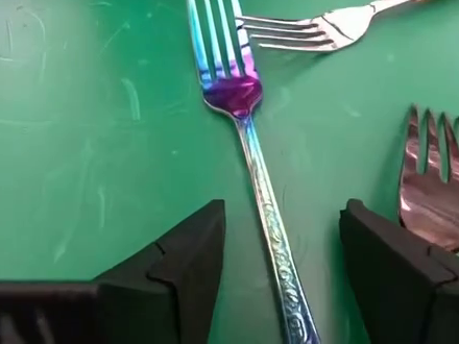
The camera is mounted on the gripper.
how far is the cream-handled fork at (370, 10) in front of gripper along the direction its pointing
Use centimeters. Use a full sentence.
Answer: The fingertips would draw level with the cream-handled fork at (370, 10) after a forward move of 6.4 cm.
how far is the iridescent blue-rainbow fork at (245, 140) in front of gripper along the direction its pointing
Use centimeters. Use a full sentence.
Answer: The fingertips would draw level with the iridescent blue-rainbow fork at (245, 140) after a forward move of 1.5 cm.
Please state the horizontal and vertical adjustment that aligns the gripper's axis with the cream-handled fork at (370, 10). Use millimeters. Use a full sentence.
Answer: The gripper should go 42 mm to the right and 64 mm up.
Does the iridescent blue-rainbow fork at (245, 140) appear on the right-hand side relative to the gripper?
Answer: no
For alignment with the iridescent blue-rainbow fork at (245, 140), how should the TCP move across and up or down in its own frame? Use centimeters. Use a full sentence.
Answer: The gripper should go 1.2 cm to the left and 2.1 cm up.
